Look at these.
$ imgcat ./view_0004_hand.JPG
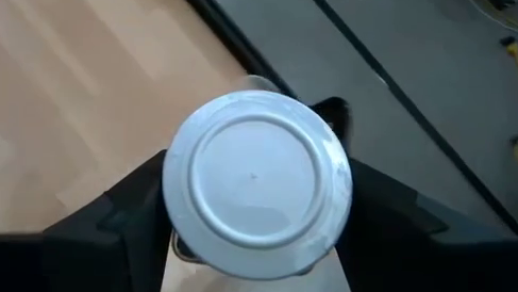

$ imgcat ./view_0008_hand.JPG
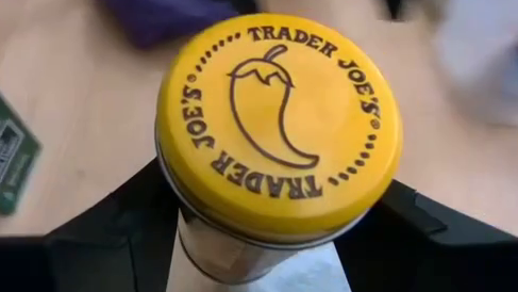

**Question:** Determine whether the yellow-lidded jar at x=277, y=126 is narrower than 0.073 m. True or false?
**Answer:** true

